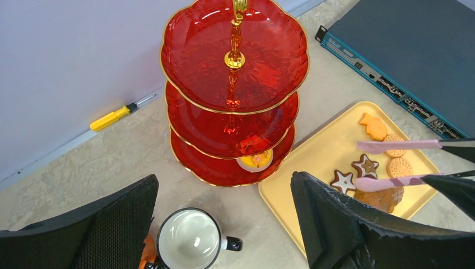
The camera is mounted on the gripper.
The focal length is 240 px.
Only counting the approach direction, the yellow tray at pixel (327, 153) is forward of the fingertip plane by 0.21 meters.
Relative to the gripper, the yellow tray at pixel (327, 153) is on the right.
